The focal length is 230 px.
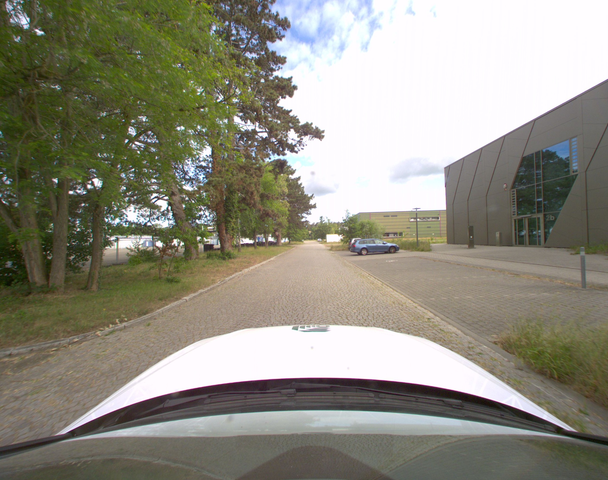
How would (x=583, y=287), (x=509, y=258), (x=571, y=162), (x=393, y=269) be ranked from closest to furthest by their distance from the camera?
1. (x=583, y=287)
2. (x=393, y=269)
3. (x=509, y=258)
4. (x=571, y=162)

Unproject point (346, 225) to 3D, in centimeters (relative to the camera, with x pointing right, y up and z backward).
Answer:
(597, 193, -3194)

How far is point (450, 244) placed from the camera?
28524mm

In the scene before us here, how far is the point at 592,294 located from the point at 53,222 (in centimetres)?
1528

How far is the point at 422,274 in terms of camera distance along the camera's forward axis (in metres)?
9.65

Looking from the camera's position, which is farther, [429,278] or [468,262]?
[468,262]

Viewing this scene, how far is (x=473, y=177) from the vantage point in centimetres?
2456

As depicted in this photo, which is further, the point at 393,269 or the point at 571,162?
the point at 571,162

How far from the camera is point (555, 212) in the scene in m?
16.3

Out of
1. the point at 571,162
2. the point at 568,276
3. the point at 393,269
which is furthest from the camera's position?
the point at 571,162

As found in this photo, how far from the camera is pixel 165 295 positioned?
6.19m

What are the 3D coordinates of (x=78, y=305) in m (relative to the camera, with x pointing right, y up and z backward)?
(-5.00, -1.44, -5.24)

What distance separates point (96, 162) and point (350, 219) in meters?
30.4

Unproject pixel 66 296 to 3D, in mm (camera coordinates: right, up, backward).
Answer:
(-6222, -1463, -6167)

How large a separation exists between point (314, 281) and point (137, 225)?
674 inches

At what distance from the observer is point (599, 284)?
6144 millimetres

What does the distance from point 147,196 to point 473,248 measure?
927 inches

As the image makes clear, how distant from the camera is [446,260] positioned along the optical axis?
1356cm

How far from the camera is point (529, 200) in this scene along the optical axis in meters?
38.8

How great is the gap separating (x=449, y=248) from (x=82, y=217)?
2648 cm

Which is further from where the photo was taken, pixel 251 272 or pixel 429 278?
pixel 251 272

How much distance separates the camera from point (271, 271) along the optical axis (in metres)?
11.9

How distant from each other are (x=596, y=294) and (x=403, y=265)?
7277mm
